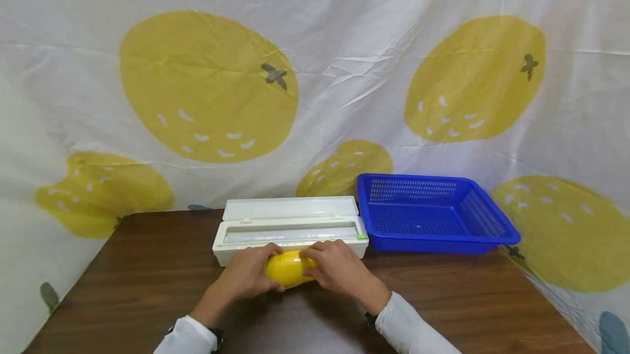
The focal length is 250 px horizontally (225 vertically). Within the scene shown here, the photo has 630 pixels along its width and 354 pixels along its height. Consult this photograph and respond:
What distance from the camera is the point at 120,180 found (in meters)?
0.586

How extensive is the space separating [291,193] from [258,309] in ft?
1.076

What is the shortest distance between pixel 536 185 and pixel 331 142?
493 millimetres

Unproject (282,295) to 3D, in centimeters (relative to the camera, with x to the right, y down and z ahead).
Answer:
(-7.9, 27.3, 53.3)

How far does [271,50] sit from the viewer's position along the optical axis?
451 millimetres

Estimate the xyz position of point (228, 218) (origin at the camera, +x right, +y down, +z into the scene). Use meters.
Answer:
(-0.217, 0.107, 0.604)

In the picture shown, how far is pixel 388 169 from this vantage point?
758 millimetres

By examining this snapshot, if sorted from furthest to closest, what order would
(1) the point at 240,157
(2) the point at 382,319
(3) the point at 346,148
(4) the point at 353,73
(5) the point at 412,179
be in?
(5) the point at 412,179, (3) the point at 346,148, (1) the point at 240,157, (4) the point at 353,73, (2) the point at 382,319

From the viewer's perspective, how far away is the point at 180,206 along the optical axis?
68.7cm

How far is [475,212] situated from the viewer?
69.6cm

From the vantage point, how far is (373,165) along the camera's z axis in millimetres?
743

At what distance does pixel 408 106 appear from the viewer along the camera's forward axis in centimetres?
64.2

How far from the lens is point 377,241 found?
622 millimetres

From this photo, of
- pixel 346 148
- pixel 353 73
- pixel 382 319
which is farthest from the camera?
pixel 346 148

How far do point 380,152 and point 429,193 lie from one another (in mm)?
222

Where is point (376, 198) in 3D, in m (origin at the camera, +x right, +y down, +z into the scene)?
(0.177, 0.069, 0.785)

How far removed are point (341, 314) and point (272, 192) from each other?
38.1 cm

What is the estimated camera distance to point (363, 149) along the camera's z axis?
695mm

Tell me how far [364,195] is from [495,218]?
335mm

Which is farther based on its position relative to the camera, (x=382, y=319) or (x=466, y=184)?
(x=466, y=184)

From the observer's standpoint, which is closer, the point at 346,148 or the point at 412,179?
the point at 346,148

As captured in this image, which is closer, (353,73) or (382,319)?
(382,319)

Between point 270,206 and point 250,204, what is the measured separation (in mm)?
53
